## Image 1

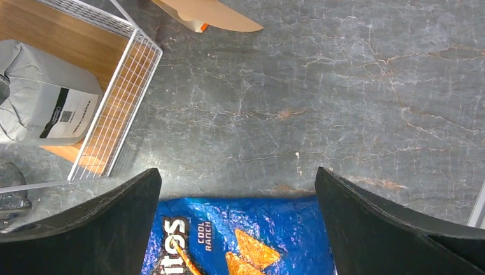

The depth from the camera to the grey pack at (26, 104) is 274 mm.
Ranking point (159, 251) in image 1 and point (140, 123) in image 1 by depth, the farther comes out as point (140, 123) in image 1.
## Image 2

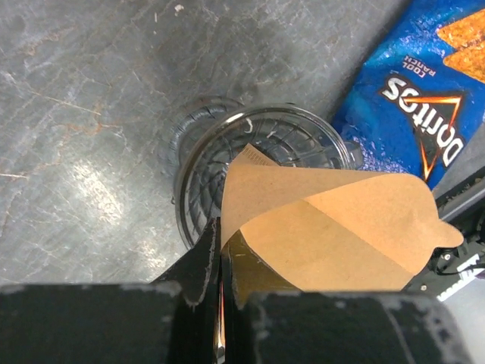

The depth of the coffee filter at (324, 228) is 137 mm.
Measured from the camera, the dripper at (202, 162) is 171 mm away.
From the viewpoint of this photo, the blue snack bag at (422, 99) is 354 mm away.
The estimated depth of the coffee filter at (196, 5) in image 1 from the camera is 338 mm.
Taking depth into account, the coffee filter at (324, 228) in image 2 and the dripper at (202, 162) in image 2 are 71 mm apart.
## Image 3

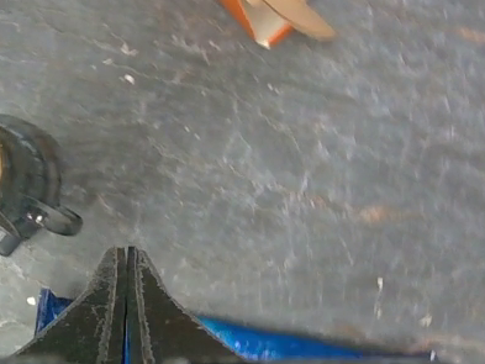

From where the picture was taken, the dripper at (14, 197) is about 330 mm away.
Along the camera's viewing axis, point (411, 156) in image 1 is 359 mm out.
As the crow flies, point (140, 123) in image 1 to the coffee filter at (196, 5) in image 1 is 176 mm.
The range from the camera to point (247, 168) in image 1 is 375 mm.
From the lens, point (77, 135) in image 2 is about 299 mm away.
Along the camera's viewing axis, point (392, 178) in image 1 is 360 mm out.
